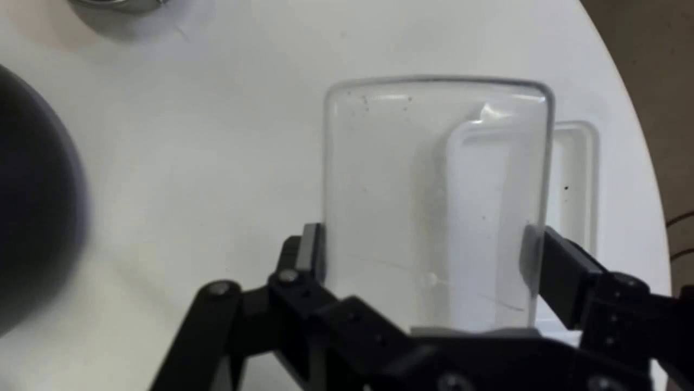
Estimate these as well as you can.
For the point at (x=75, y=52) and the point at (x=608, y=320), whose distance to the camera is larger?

The point at (x=75, y=52)

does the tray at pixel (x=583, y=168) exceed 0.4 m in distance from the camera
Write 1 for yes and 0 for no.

0

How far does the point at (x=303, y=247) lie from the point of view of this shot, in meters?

0.140 m

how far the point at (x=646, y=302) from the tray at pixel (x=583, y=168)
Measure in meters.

0.192 m

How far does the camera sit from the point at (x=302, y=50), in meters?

0.289 m

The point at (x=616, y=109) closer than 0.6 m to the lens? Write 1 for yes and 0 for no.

1

